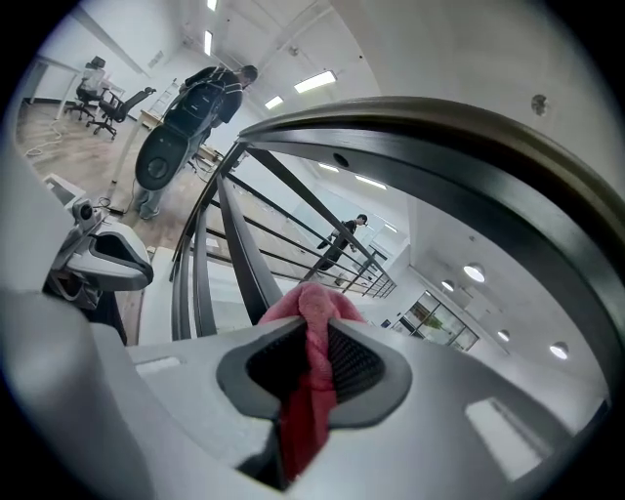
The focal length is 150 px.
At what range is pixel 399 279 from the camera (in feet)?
19.553

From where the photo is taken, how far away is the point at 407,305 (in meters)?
5.459

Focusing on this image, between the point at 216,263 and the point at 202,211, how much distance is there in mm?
676

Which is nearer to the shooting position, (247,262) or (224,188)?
(247,262)

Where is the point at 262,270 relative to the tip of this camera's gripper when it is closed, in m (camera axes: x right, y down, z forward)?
(-0.061, -0.020, 0.064)

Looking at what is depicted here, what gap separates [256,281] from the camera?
143mm

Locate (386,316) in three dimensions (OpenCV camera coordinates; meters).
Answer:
(2.977, 3.199, 5.734)

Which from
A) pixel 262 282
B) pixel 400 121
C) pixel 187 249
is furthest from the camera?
pixel 187 249

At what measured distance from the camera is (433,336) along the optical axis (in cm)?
457.6

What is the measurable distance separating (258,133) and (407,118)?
0.390m

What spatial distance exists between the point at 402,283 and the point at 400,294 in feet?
1.569

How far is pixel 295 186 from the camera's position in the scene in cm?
91.5

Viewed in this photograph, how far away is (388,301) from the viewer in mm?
5918

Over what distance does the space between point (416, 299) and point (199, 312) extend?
7.105 m

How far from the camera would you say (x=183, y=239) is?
0.543 meters

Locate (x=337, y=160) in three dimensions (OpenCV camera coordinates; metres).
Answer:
(0.021, -0.093, 0.151)

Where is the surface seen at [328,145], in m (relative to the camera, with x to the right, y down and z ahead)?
(0.011, -0.104, 0.139)

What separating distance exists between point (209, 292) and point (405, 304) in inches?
277.14

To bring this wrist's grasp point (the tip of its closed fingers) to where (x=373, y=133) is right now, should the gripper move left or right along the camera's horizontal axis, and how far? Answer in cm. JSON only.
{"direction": "right", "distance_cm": 5.1}

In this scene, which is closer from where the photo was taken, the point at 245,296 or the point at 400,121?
the point at 400,121

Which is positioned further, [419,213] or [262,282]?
[419,213]

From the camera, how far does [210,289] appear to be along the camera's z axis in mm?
788

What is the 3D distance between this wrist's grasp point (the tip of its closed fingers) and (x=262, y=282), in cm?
7.0

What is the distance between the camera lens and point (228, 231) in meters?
0.218

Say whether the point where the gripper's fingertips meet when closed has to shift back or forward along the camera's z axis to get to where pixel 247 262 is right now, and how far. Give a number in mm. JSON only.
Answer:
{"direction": "forward", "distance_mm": 55}

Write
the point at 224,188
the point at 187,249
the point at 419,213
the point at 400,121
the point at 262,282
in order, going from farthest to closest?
the point at 419,213, the point at 187,249, the point at 224,188, the point at 262,282, the point at 400,121

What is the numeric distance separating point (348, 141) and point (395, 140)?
0.155ft
